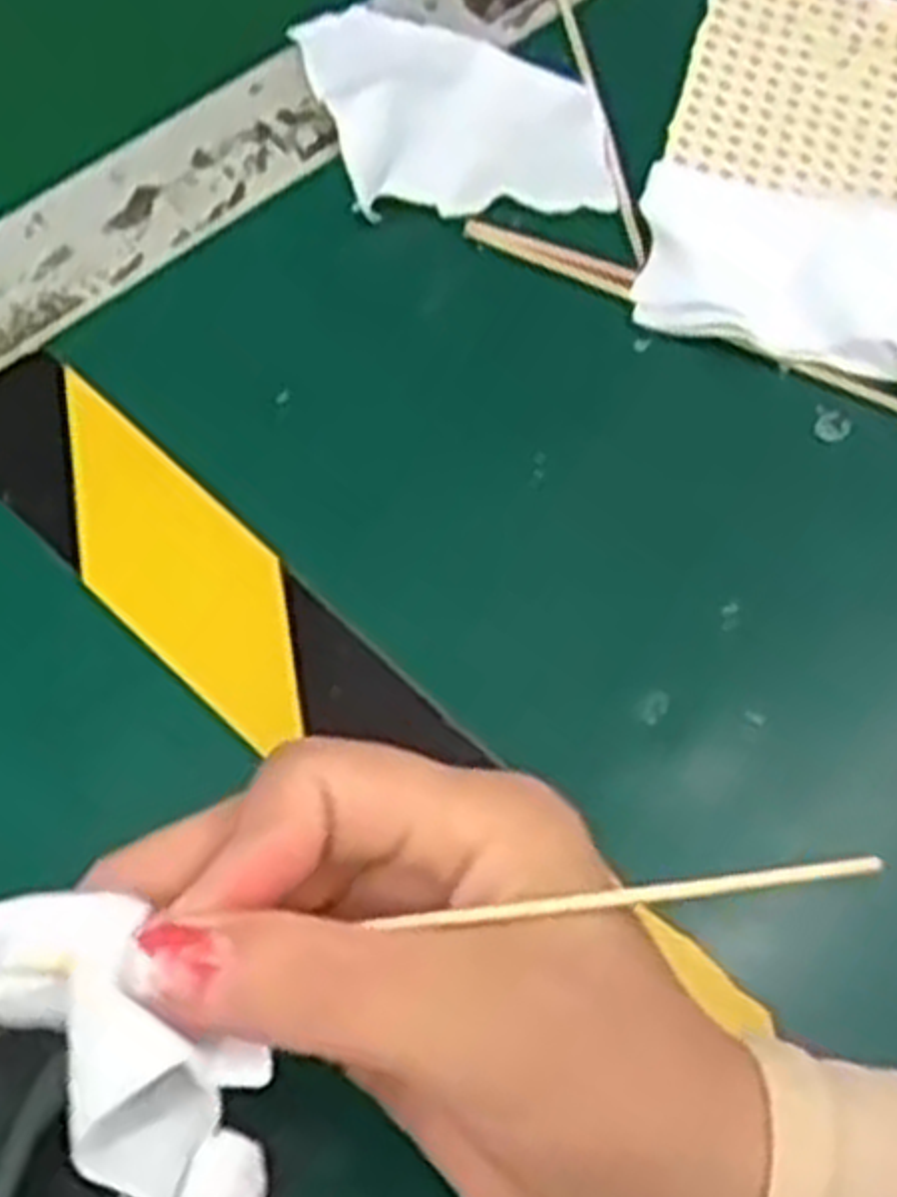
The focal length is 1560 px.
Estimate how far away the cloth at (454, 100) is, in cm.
43.7
